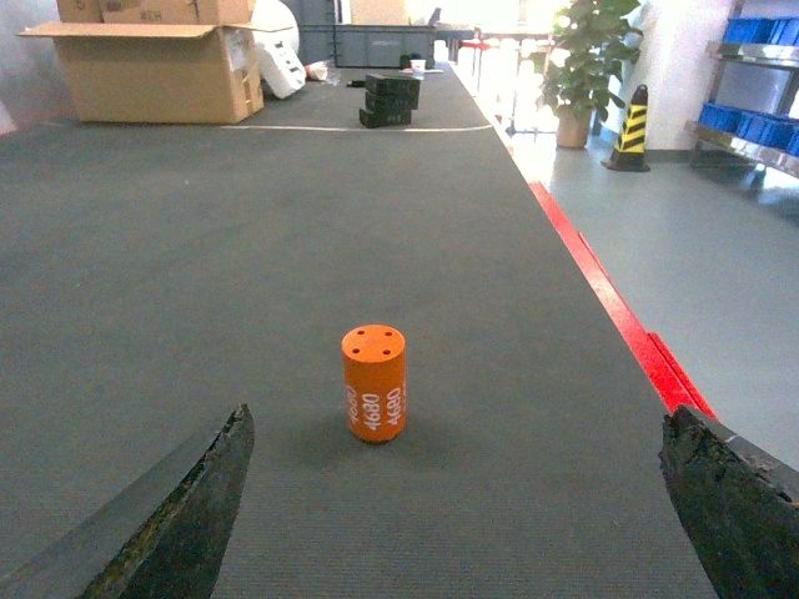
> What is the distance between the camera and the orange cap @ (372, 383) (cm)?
34.0 cm
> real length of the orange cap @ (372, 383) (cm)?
8.7 cm
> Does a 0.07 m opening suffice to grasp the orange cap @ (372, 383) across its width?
Yep
